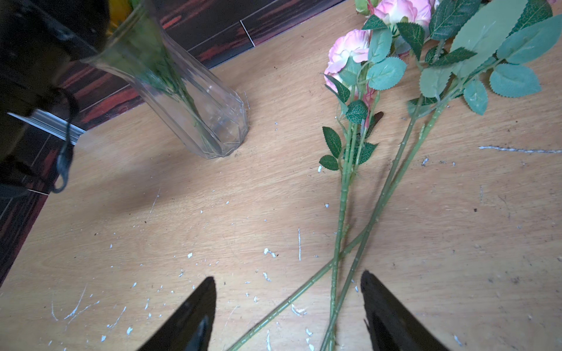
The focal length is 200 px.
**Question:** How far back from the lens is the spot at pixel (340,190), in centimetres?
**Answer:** Roughly 22.6 cm from the viewpoint.

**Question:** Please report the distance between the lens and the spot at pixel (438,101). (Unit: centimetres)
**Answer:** 19.1 cm or so.

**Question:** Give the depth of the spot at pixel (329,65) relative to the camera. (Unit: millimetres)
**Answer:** Roughly 259 mm from the viewpoint.

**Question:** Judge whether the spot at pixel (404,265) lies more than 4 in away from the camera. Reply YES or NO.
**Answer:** YES

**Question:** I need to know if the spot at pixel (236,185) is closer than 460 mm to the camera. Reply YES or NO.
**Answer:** YES

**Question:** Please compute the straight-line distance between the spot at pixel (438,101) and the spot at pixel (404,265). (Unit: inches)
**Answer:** Somewhere around 5.9 in.

